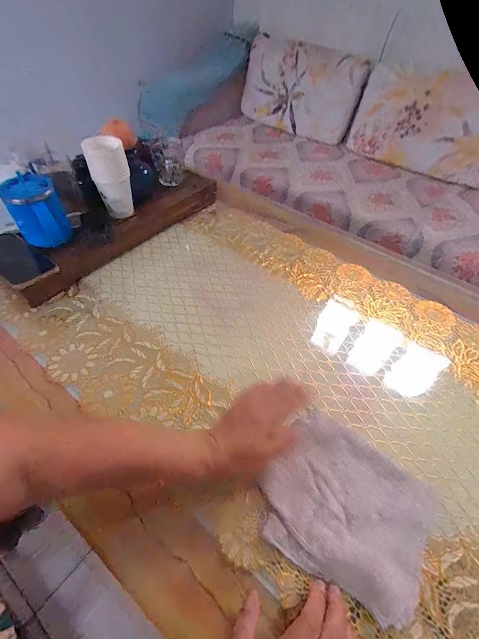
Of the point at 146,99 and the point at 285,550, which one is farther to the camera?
the point at 146,99

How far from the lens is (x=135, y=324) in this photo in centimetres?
54.6

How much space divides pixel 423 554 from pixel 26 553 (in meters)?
0.80

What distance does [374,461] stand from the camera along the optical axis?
0.40 metres

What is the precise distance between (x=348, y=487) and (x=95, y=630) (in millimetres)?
645

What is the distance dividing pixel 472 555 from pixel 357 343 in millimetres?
305

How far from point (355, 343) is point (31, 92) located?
665 millimetres

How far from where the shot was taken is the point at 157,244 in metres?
0.69

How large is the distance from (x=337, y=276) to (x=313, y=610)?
542mm

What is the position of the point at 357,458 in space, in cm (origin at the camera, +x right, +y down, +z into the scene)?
(15.6, 18.4, 39.6)

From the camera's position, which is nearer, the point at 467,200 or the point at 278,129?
the point at 467,200

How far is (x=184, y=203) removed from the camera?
72.9cm

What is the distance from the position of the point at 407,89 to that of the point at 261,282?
3.744ft

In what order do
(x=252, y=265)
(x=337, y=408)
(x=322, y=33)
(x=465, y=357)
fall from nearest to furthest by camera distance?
(x=337, y=408) → (x=465, y=357) → (x=252, y=265) → (x=322, y=33)

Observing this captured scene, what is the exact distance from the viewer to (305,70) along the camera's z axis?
133.8 cm

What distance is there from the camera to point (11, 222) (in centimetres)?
54.7

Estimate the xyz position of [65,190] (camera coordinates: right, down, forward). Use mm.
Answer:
(-338, -251, 582)

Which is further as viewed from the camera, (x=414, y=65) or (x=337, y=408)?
(x=414, y=65)

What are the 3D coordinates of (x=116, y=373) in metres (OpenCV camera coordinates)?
(-0.195, 0.086, 0.476)

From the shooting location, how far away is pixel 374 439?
43.4cm

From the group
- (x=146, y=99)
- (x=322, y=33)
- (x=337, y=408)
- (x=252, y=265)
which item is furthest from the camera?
(x=322, y=33)

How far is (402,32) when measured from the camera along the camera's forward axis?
3.770ft

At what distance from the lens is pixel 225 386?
18.64 inches
